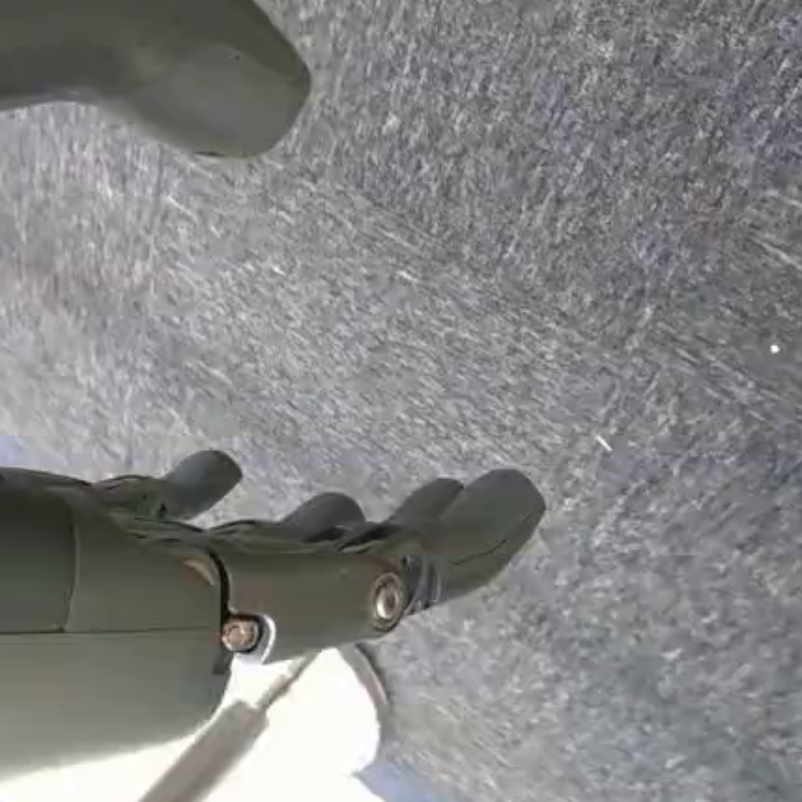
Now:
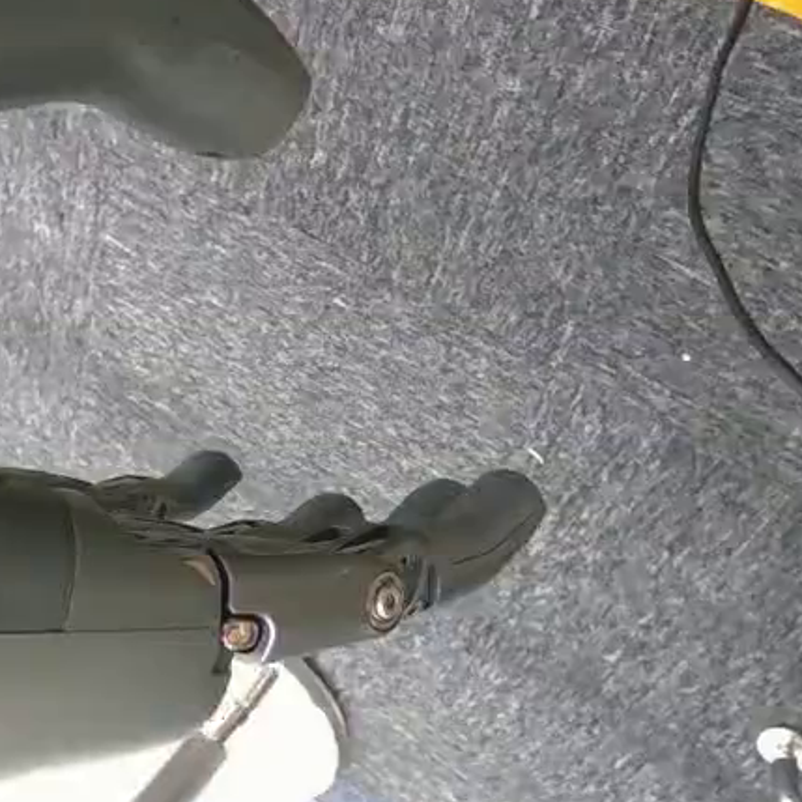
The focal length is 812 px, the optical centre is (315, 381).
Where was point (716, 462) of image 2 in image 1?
[800, 461]
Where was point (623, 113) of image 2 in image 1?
[725, 83]
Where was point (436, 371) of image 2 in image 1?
[503, 350]
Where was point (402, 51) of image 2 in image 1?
[487, 12]
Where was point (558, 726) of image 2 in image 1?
[607, 720]
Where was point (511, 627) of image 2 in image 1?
[565, 617]
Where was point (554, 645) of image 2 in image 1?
[609, 639]
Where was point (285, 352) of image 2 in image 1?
[345, 324]
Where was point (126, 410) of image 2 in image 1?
[181, 376]
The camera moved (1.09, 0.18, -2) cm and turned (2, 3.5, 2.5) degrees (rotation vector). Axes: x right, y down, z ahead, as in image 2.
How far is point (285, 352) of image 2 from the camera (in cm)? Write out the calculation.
Same point in image 1: (345, 324)
Lens distortion: small
With the camera's turn undone = (345, 324) rotated by (-2, -3.5, -2.5) degrees = (293, 352)
Shift in x = 293 - 285 = 8 px, too small to triangulate
Estimated depth ≈ 86.6 cm
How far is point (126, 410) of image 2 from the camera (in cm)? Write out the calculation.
Same point in image 1: (181, 376)
Lens distortion: small
With the camera's turn undone = (181, 376) rotated by (-2, -3.5, -2.5) degrees = (130, 411)
Shift in x = 130 - 126 = 4 px, too small to triangulate
Estimated depth ≈ 104.5 cm
